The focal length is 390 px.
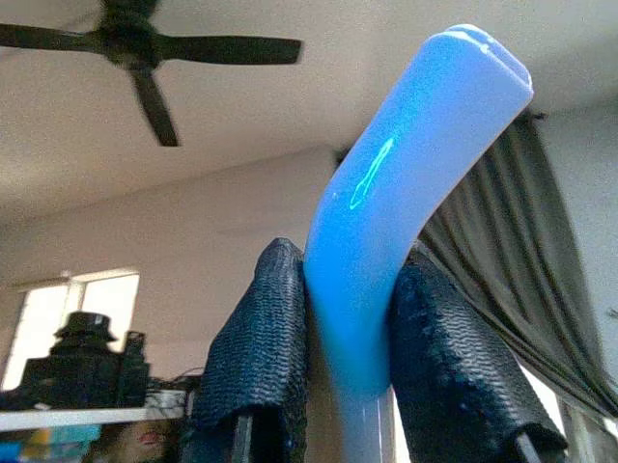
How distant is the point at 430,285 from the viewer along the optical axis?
0.232ft

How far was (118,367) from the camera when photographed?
0.935 m

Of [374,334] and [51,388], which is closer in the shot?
[374,334]

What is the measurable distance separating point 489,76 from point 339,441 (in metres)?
0.080

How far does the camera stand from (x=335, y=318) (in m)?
0.077

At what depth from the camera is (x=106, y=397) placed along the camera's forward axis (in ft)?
2.959

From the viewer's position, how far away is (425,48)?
0.077 metres

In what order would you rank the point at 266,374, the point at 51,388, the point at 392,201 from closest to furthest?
the point at 266,374, the point at 392,201, the point at 51,388

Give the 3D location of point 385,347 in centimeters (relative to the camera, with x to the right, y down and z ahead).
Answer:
(1.5, 2.4, 7.9)

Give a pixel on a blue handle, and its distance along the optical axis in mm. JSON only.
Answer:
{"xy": [387, 183], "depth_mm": 75}

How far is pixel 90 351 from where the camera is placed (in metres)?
0.905

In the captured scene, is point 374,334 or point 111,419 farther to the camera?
point 111,419

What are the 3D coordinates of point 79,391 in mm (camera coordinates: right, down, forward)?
(-508, 363, 862)

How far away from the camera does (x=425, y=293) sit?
6.9cm

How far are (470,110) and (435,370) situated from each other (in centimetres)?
4.8

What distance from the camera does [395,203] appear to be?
76mm
